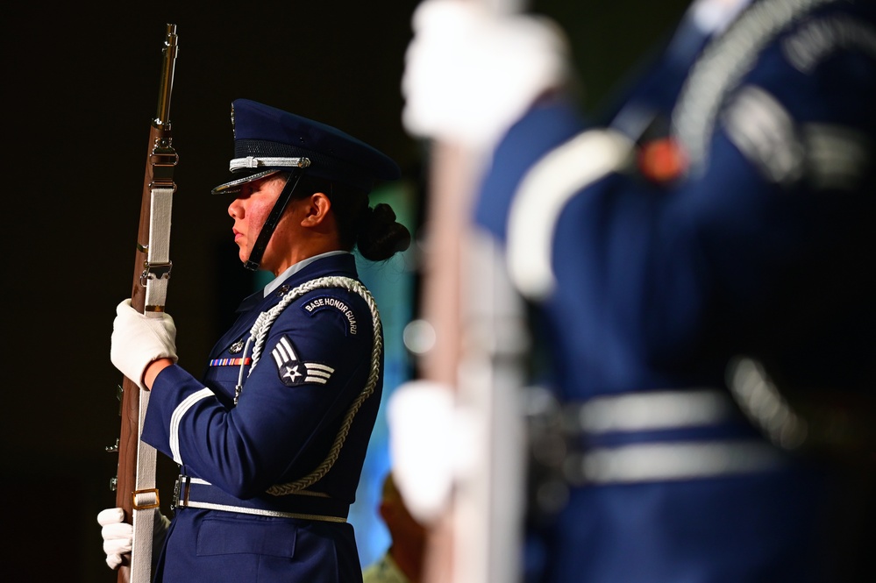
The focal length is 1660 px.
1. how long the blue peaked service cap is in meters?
0.28
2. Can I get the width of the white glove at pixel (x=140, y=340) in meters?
0.11
